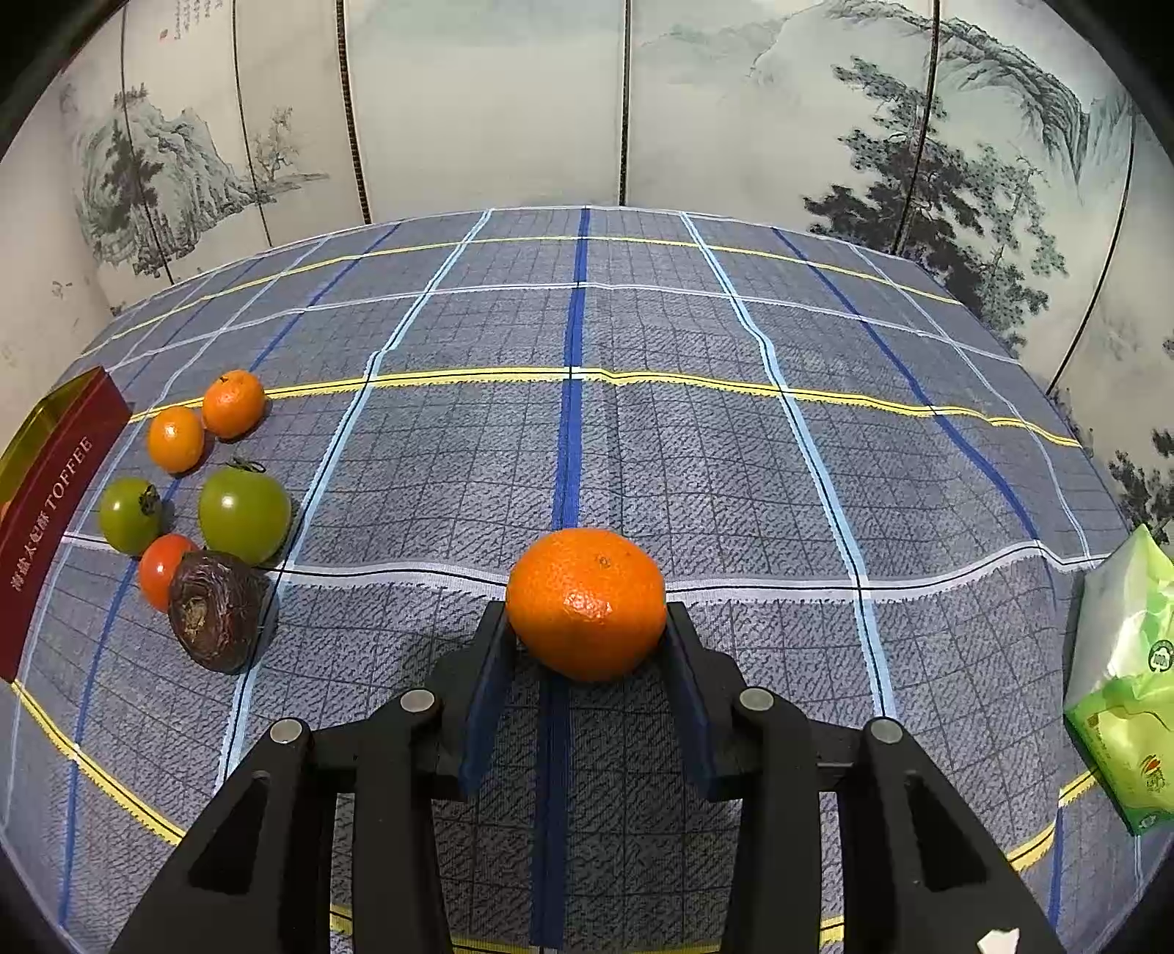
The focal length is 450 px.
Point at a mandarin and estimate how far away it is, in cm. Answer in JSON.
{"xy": [588, 604], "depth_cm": 9.9}
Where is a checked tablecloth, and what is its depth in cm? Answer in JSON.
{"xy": [734, 456], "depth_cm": 17.1}
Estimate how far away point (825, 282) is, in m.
0.307
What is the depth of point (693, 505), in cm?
15.5
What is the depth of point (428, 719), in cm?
7.0
